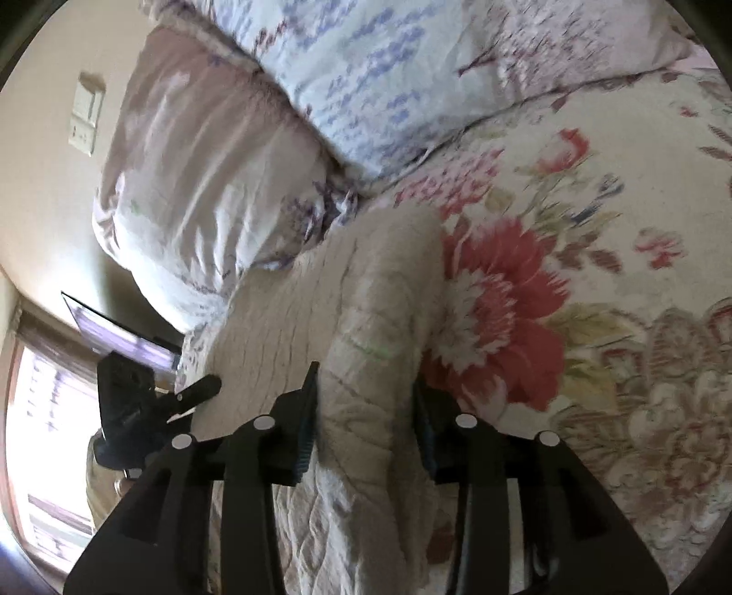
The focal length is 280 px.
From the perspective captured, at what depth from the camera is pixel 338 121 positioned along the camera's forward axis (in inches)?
7.89

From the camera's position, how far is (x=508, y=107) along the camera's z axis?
0.538 ft

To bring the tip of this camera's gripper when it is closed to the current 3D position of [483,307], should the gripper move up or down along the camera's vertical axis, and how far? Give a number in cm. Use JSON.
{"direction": "up", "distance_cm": 3.2}

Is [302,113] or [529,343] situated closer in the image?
[529,343]

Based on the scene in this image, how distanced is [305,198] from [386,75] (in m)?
0.140

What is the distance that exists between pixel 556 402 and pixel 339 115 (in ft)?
0.794

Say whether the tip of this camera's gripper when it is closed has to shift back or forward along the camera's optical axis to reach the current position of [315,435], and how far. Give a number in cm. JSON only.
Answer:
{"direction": "back", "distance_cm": 3.9}

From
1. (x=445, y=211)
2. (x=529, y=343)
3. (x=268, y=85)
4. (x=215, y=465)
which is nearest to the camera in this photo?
(x=215, y=465)

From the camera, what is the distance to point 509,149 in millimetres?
160

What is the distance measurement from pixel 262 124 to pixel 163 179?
130mm

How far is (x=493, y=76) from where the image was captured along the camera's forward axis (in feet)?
0.453

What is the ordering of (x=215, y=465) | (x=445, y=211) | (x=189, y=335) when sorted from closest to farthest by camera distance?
(x=215, y=465)
(x=445, y=211)
(x=189, y=335)

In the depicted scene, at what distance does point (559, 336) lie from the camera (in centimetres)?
10.1

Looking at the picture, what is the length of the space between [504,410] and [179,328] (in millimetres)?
614

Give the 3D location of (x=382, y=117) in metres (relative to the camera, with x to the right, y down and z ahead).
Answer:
(0.013, -0.141, 0.187)

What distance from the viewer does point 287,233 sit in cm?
27.6

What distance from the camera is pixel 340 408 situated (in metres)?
0.090

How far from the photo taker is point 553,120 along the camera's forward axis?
0.455 ft

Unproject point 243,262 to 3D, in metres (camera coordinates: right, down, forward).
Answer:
(-0.143, -0.042, 0.306)

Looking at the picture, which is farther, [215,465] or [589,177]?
[589,177]

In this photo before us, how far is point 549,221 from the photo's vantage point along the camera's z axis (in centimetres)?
12.4

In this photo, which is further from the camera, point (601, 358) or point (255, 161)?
point (255, 161)

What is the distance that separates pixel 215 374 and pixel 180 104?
10.73 inches

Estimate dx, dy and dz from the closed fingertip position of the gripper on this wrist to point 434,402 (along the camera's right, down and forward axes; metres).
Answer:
(0.022, -0.001, -0.041)

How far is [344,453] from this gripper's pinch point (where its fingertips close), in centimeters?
5.0

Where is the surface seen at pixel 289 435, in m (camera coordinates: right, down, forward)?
(-0.023, 0.042, 0.077)

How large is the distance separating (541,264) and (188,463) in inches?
6.42
